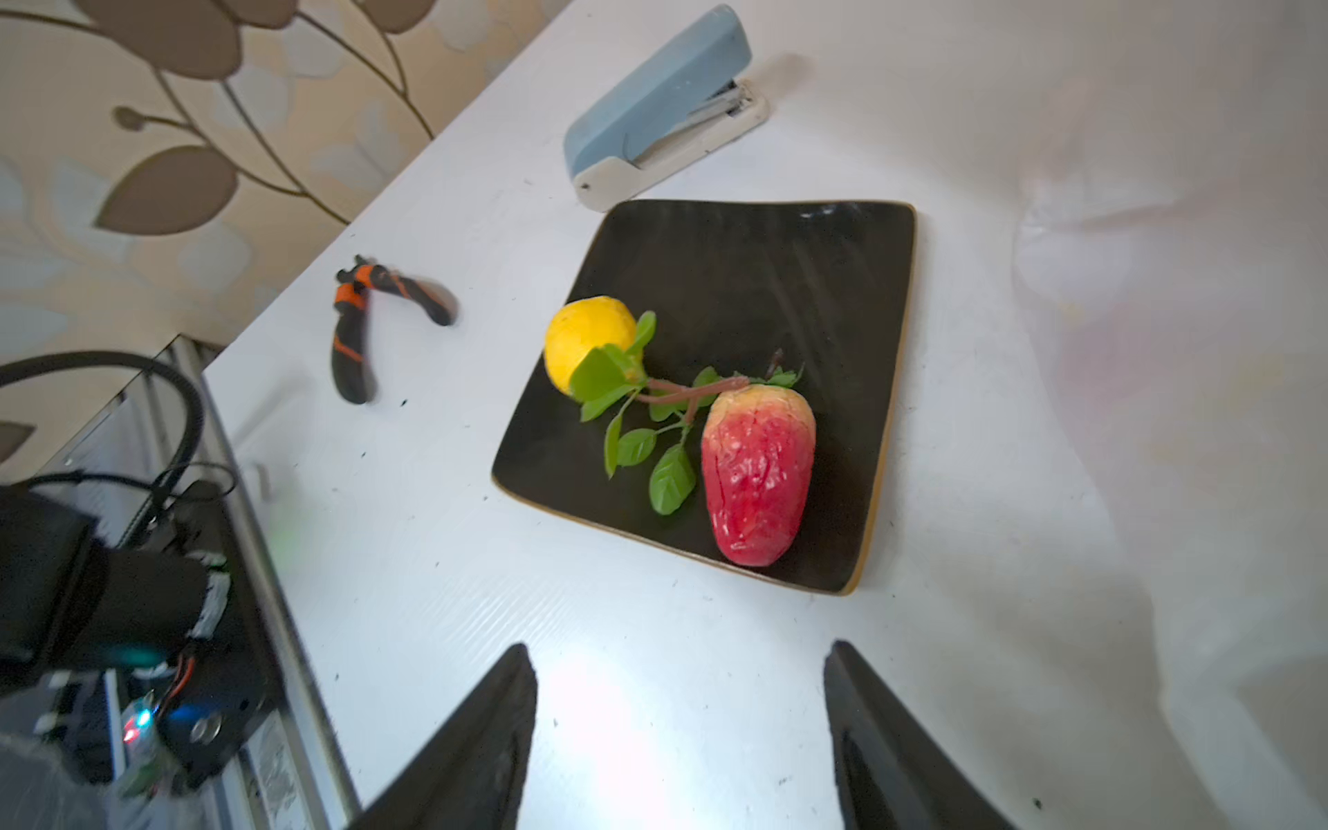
Prompt: Wider than 30 millimetres? I mean the red fruit at (758, 439).
[A] Yes [B] No
Response: A

Prompt: Order the red fruit at (758, 439) and the yellow fruit at (592, 321) by distance to the camera: which is closest?
[A] the yellow fruit [B] the red fruit
Response: B

